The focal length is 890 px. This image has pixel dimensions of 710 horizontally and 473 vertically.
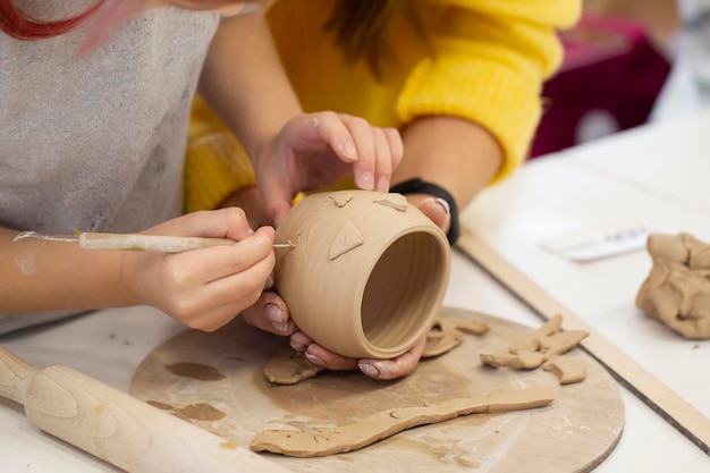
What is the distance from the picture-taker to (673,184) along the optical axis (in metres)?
1.27

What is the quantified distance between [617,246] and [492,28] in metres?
0.33

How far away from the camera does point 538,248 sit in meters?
1.10

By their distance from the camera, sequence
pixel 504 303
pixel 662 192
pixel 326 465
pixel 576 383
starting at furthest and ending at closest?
pixel 662 192, pixel 504 303, pixel 576 383, pixel 326 465

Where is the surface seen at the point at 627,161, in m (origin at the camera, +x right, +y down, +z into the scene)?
(0.42, -0.11, 1.36)

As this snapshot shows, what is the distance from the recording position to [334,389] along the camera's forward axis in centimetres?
78

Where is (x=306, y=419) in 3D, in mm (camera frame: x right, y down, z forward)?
(-40, 151, 733)

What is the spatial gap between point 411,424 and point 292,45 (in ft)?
2.17

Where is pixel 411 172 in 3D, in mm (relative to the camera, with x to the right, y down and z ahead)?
(67, -76, 1060)

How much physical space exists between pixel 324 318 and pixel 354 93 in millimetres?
575

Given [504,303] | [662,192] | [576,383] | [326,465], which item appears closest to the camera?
[326,465]

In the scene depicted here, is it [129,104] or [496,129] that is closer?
[129,104]

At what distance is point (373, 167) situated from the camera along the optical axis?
0.83 metres

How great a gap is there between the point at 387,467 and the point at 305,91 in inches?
27.5

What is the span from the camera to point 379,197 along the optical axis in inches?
30.2

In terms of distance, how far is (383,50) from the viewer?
3.94 ft

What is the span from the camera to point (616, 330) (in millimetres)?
911

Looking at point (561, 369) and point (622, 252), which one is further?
point (622, 252)

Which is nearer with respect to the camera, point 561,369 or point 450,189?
point 561,369

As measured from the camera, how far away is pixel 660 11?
2855 millimetres

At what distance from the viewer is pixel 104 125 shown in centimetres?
83

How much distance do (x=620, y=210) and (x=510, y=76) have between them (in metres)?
0.24

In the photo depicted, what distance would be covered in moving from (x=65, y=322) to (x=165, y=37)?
32 centimetres
